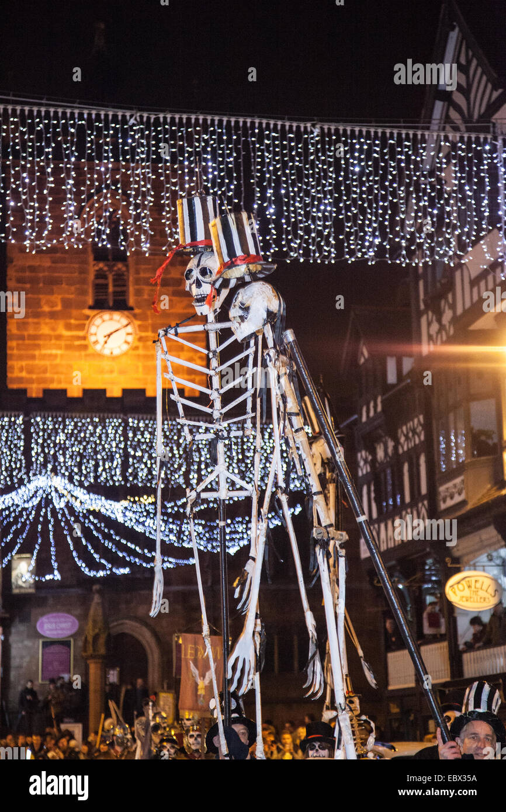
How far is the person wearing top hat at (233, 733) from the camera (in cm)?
649.6
